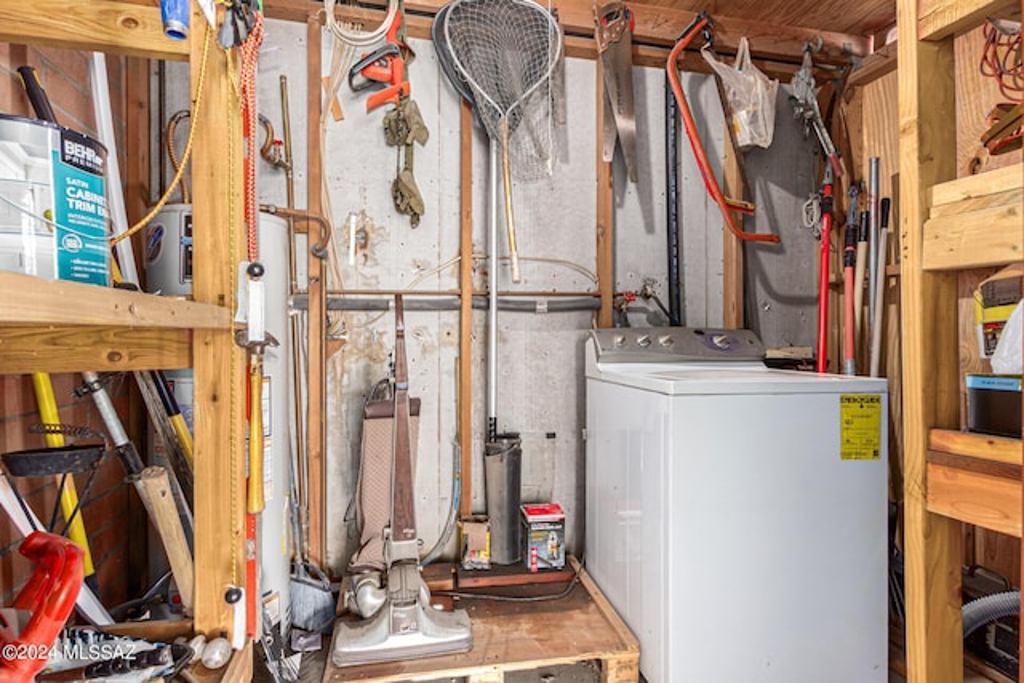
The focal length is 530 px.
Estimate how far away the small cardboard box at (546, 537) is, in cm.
199.1
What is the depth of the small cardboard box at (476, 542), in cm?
198.0
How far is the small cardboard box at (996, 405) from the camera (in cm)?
80.9
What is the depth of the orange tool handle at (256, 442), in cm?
103.7
